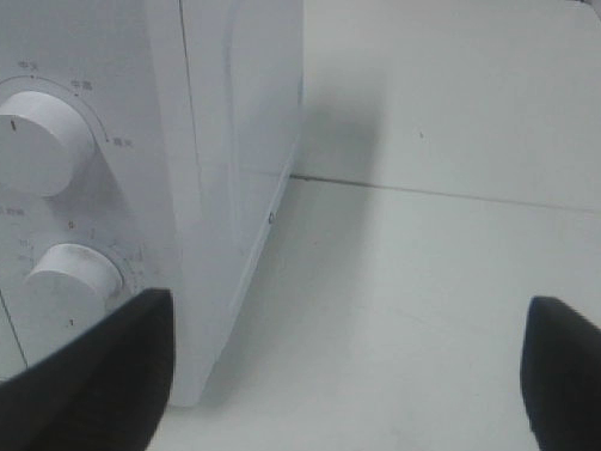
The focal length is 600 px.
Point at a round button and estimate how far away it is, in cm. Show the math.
Location: (35, 144)
Endpoints: (0, 182), (67, 104)
Size in pixels = √((67 − 0)² + (182 − 104)²) = 103 px
True size ≈ 4.1 cm
Depth = focal length × true size ÷ size in pixels = 600 × 4.1 ÷ 103 = 23.9 cm
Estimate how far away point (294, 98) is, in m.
0.51
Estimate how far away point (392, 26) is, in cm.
85.2
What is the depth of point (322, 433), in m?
0.34
